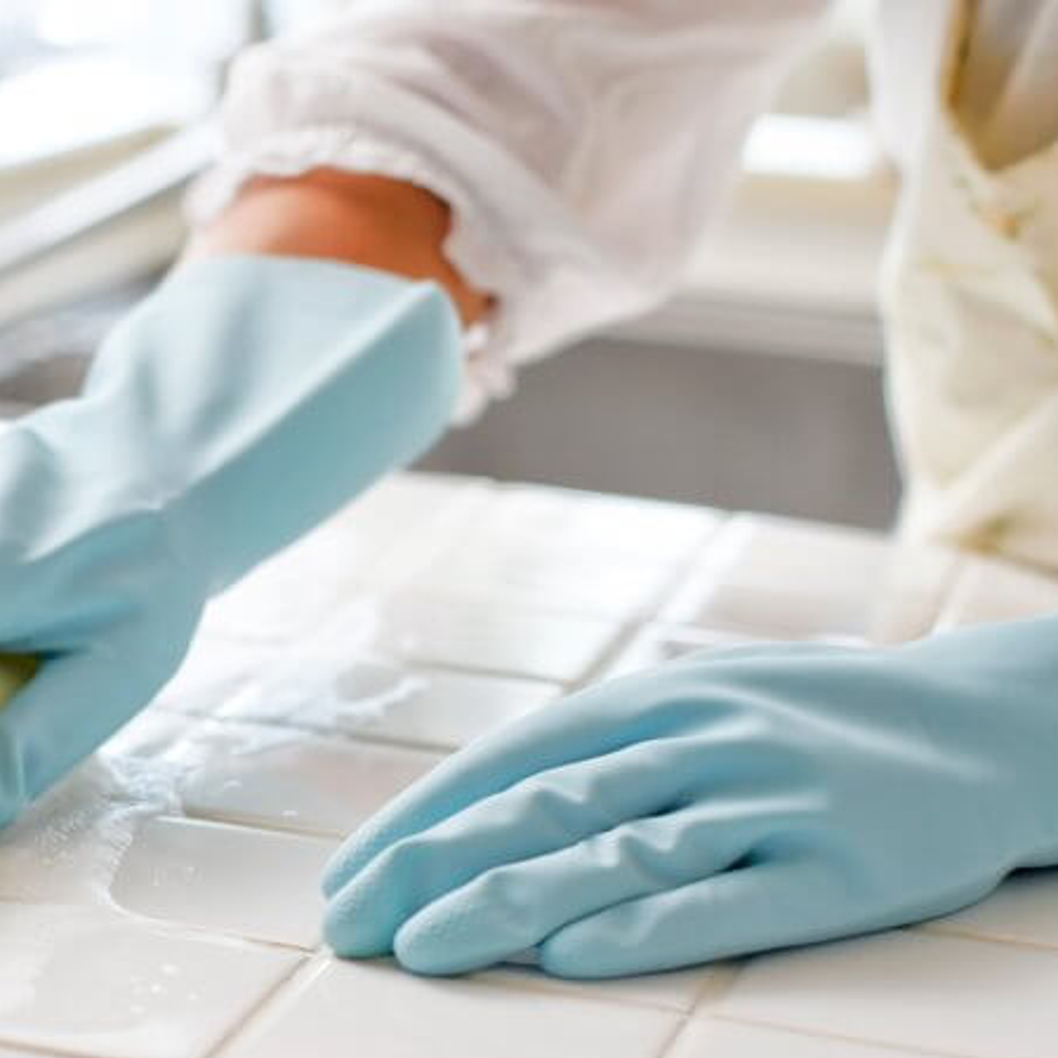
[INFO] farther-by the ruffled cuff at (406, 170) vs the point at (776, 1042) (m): 0.30
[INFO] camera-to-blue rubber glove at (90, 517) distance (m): 1.18
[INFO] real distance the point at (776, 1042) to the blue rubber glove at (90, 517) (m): 0.26
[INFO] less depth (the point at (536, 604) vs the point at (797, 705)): point at (797, 705)
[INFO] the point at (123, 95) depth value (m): 2.61
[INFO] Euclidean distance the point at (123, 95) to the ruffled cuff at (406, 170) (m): 1.32
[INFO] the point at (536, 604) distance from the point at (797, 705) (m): 0.24
